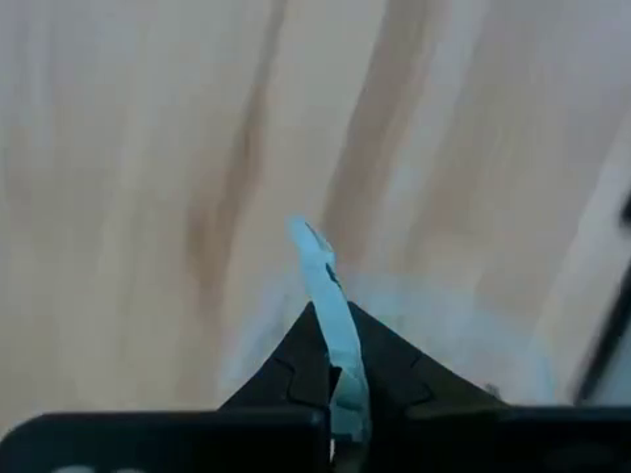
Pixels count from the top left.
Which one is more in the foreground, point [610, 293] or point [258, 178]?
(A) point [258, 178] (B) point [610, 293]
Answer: (A) point [258, 178]
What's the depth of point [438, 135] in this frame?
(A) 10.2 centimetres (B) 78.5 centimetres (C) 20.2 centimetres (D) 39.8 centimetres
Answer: (C) 20.2 centimetres
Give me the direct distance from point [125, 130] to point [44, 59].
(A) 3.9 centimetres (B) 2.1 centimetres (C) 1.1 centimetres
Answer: (A) 3.9 centimetres
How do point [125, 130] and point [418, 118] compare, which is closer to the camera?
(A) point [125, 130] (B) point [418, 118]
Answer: (A) point [125, 130]
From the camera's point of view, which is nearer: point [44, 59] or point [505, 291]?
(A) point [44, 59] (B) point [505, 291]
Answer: (A) point [44, 59]
